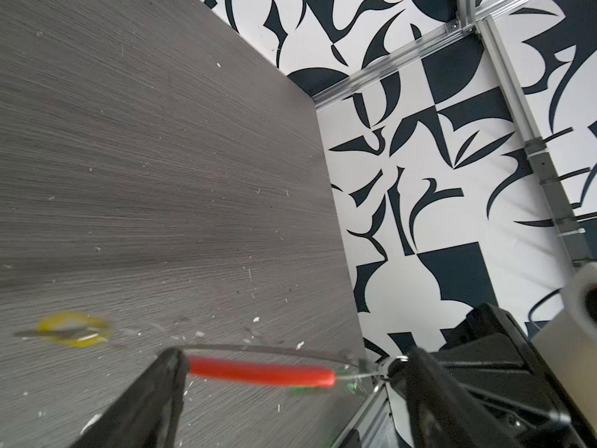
Quick one: depth of the surface at [425, 438], in metres? Leave out the unit.
Answer:
0.088
Compare the depth of the surface at [74, 152] and the surface at [335, 257]. Which is farther?
Answer:
surface at [335, 257]
Tell me how far into the scene the surface at [417, 300] sits, measured from the camera. Answer in metres. Leave out the unit.
Answer:
0.739
Is it the case that the surface at [129, 219] is closer to the camera than the surface at [135, 438]? Yes or no?
Answer:
No
distance camera the surface at [125, 258]
Answer in metres. Leave out the unit.
Answer:
0.283
how far away is the surface at [425, 438] from the surface at [417, 300]
Answer in metres. Leave out the unit.
Answer:
0.708
Measure how far the surface at [135, 438] and the surface at [335, 257] are from each other. Answer in metres. Leave out the unit.
Answer:
0.653
